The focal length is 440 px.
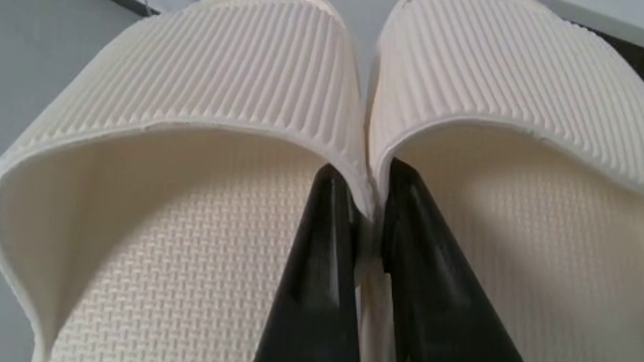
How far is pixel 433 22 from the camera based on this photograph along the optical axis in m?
0.198

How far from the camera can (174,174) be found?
0.239 metres

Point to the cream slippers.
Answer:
[197,102]

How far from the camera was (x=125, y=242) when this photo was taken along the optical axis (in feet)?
0.726

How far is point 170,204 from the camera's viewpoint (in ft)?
0.803

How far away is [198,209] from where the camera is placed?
0.244 metres

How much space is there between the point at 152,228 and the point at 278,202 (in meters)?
0.068

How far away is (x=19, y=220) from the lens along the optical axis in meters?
0.197

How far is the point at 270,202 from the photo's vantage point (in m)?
0.245

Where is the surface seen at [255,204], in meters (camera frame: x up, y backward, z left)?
(-0.013, -0.245, 0.037)

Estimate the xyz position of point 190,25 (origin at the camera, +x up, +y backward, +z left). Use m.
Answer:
(0.079, -0.228, 0.067)

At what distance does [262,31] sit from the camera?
224mm
